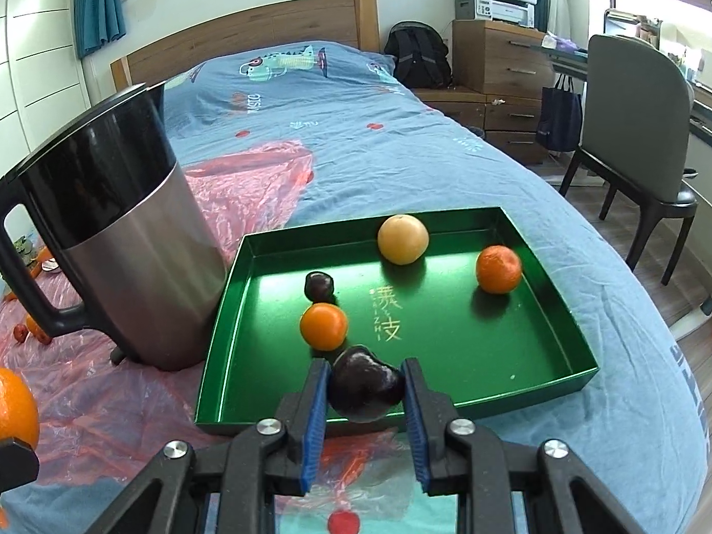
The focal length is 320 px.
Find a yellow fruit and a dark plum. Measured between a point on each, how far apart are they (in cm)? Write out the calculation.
Yellow fruit: at (403, 239), depth ≈ 30.1 cm
Dark plum: at (318, 285), depth ≈ 28.3 cm
Gap across the image ≈ 9.0 cm
Depth gap = 30.1 − 28.3 = 1.8 cm
Distance = √(gap across the image² + depth gap²) = √(9.0² + 1.8²) = 9.2 cm
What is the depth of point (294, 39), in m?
1.259
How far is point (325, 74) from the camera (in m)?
1.063
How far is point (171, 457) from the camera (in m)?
0.060
